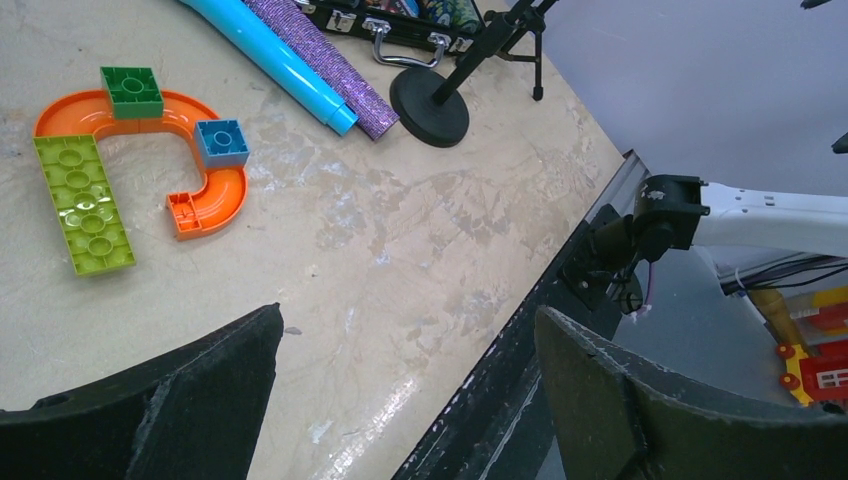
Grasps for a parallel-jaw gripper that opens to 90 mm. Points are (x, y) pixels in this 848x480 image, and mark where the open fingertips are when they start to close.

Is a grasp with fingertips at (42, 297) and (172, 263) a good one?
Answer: No

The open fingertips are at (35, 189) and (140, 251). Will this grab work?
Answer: No

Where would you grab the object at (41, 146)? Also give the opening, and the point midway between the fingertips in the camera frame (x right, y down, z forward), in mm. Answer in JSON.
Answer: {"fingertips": [[35, 223], [133, 207]], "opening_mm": 54, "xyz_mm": [-235, -20, 291]}

